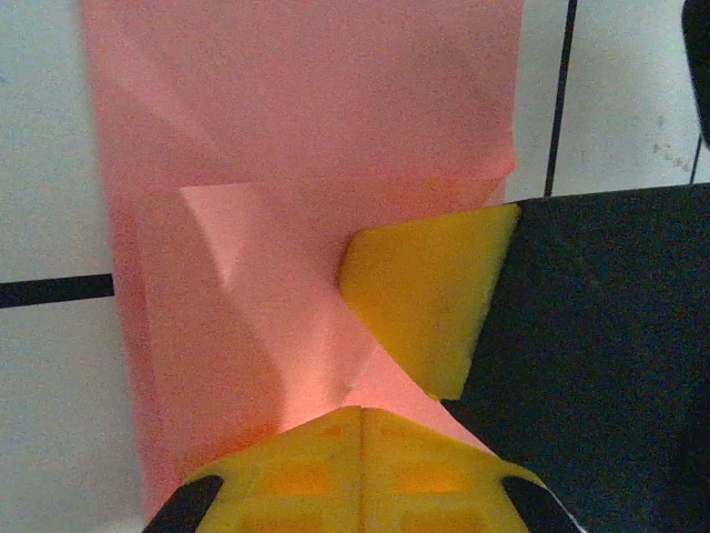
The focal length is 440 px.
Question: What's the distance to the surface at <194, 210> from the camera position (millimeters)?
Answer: 80 millimeters.

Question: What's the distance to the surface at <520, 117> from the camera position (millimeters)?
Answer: 120 millimeters.

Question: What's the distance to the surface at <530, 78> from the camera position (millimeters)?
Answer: 119 millimeters.

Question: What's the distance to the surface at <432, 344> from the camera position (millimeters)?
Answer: 72 millimeters.

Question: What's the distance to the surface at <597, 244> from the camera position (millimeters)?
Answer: 63 millimeters.

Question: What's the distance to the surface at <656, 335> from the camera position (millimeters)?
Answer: 59 millimeters.

